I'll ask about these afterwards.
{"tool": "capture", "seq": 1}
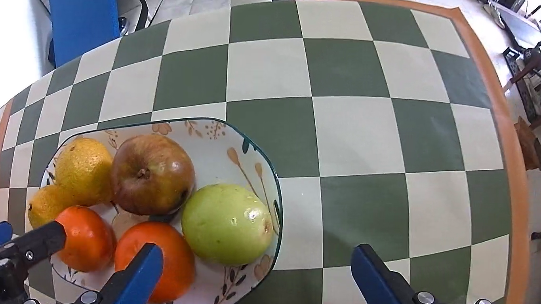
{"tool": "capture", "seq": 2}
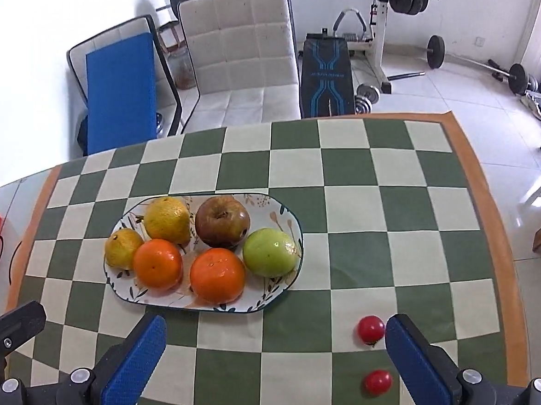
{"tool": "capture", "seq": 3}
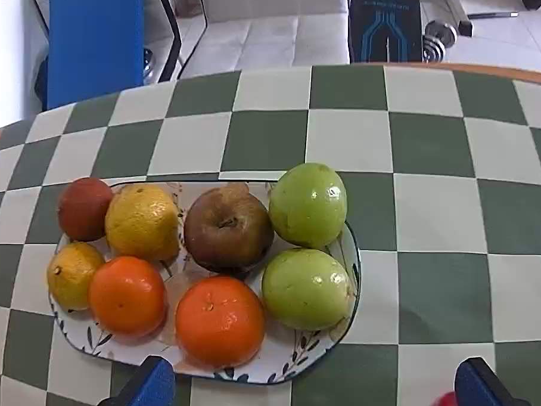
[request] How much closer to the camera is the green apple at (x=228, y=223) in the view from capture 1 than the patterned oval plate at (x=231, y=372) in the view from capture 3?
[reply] 0.104 m
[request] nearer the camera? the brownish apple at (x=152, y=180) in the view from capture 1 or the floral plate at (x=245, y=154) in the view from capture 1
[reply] the brownish apple
